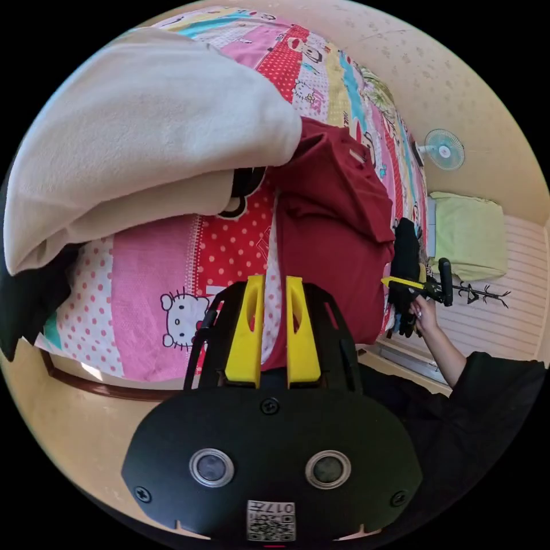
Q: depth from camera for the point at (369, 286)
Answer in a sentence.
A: Relative to the camera, the point at (369, 286) sits at a depth of 38.1 centimetres.
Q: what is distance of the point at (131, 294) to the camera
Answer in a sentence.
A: The point at (131, 294) lies at roughly 14.6 centimetres from the camera.
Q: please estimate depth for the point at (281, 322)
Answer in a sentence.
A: Seen from the camera, the point at (281, 322) lies at a depth of 25.6 centimetres.
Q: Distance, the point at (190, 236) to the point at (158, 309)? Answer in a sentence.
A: The distance of the point at (190, 236) from the point at (158, 309) is about 9.9 centimetres.
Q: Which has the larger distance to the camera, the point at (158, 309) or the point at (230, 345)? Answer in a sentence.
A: Of the pair the point at (158, 309) and the point at (230, 345), the one farther out is the point at (158, 309).
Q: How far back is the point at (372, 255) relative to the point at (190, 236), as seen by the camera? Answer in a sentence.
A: The point at (372, 255) is farther from the camera than the point at (190, 236) by 19.0 centimetres.
